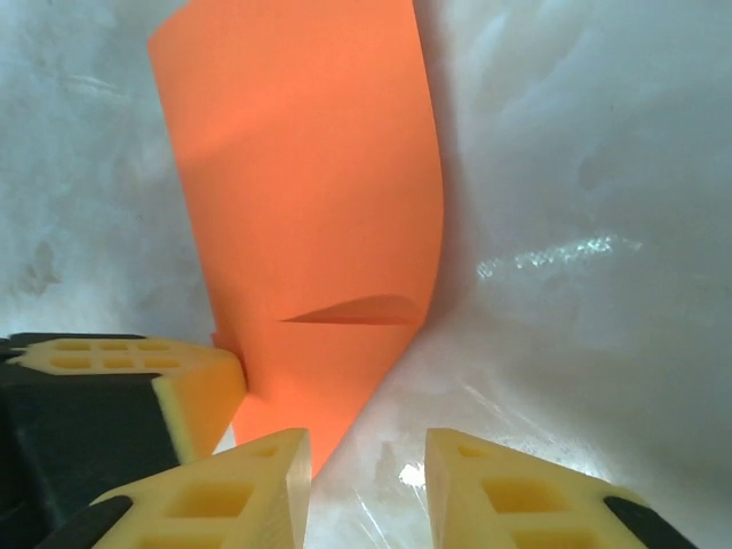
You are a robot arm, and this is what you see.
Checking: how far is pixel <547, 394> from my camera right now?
10.4 cm

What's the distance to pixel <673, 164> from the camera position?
8.6 cm

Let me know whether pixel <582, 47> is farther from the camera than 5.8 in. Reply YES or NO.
NO

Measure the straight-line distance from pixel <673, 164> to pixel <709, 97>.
1.3 cm

